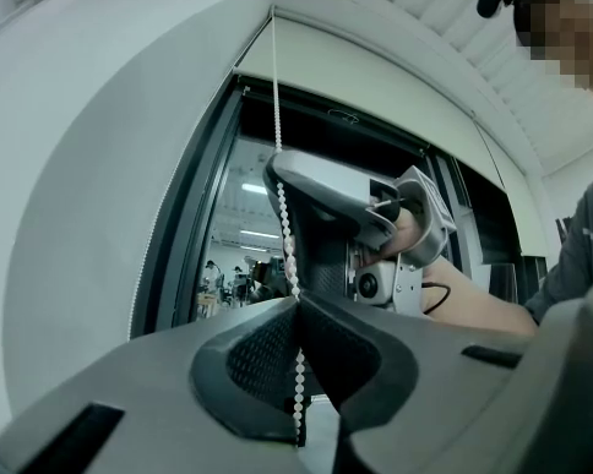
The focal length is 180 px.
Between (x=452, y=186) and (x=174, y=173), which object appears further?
(x=452, y=186)

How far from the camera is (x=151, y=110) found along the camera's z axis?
0.184 m

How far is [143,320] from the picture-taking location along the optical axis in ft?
0.838

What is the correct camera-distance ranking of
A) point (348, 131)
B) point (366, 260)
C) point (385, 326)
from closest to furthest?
point (385, 326), point (366, 260), point (348, 131)

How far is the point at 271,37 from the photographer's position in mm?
479

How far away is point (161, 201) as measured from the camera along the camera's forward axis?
0.296m

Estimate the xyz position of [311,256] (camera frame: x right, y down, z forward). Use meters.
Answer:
(0.013, 0.017, 0.159)

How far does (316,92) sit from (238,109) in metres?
0.259

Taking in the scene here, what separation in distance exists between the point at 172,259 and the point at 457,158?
1.100 meters

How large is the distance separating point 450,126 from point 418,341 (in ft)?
3.963

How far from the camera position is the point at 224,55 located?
0.337 meters

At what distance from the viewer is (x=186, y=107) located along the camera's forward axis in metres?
0.279

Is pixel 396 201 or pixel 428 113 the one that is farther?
pixel 428 113

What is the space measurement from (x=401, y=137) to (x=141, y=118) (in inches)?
31.88

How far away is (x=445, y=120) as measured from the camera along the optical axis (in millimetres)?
722

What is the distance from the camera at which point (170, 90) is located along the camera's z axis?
8.11 inches

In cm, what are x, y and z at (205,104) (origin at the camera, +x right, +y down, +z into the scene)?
(-22.7, -31.8, 35.2)
